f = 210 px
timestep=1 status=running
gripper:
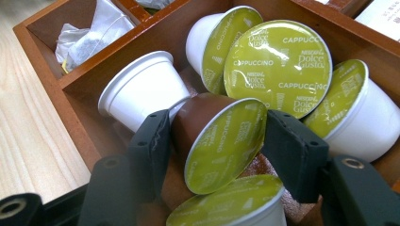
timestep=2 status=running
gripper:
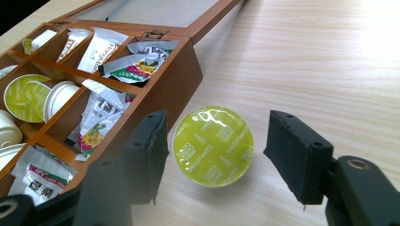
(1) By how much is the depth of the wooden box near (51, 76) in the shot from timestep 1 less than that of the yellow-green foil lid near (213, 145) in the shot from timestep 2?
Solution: 26 millimeters.
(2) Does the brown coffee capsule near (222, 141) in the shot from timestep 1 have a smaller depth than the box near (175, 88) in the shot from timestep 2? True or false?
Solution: True.
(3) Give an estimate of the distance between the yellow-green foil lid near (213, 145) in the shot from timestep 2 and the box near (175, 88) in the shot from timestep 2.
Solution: Approximately 72 millimeters.
